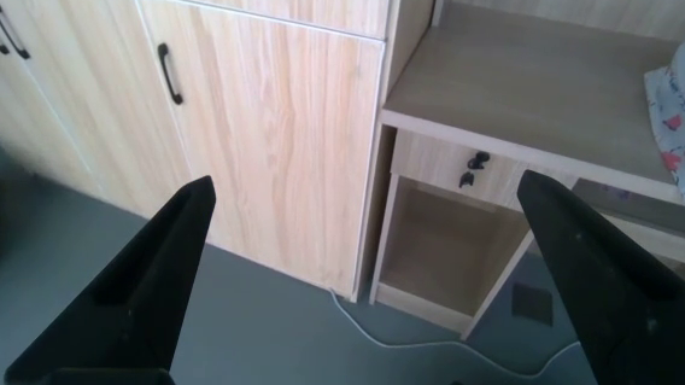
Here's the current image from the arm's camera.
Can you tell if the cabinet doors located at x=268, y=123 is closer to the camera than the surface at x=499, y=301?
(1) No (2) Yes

(2) Yes

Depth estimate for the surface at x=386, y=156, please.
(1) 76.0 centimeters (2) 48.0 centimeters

(1) 76.0 centimeters

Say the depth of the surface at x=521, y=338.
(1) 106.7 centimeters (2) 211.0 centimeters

(1) 106.7 centimeters

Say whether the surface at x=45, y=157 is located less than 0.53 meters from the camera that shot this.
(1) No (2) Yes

(1) No

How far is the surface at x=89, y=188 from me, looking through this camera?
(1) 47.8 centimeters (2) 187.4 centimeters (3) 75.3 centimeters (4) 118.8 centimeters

(4) 118.8 centimeters

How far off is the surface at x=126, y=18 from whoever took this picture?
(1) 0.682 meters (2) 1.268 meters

(1) 0.682 meters

